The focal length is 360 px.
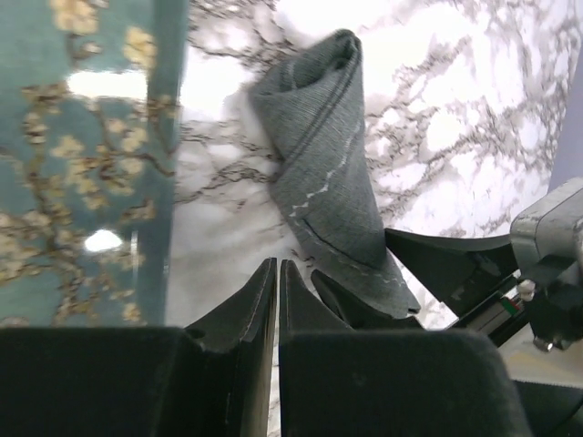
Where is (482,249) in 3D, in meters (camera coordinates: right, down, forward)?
(0.103, 0.015, 0.193)

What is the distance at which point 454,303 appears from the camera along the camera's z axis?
23.7cm

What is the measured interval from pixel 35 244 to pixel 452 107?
36.9 cm

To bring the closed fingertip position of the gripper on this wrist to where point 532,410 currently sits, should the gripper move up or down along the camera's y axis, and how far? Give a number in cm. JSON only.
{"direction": "down", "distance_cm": 6.0}

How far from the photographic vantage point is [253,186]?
23.4 cm

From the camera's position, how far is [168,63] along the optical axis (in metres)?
0.170

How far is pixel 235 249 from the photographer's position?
0.777ft

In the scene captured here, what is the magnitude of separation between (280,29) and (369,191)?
120 mm

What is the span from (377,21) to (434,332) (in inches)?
11.47

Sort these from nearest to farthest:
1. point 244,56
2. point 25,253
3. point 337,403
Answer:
1. point 337,403
2. point 25,253
3. point 244,56

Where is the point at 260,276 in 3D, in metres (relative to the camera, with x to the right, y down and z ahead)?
(-0.012, 0.018, 0.121)

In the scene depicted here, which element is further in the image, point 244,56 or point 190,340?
point 244,56

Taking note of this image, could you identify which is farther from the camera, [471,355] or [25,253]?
[25,253]

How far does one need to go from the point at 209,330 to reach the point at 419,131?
31.4 centimetres

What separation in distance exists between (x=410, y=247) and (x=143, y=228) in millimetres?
172

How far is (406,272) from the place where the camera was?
384 millimetres

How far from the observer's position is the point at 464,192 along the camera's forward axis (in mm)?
425

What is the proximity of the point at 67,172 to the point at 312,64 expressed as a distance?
14.6cm

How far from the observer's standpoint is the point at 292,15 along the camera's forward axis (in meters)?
0.222

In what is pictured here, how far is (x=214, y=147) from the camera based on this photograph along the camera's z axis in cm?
21.1

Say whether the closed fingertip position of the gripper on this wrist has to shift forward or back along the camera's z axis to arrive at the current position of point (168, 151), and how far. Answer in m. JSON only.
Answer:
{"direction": "forward", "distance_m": 0.026}

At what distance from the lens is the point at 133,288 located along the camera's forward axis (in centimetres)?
19.5

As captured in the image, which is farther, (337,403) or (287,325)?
(287,325)

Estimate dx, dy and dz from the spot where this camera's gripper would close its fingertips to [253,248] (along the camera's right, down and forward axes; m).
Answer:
(-0.021, -0.001, 0.097)

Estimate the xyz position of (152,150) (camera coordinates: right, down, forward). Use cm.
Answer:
(-7.1, -3.6, 17.9)

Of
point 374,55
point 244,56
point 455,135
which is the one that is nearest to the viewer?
point 244,56

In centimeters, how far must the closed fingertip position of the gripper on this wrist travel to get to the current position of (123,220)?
9.0
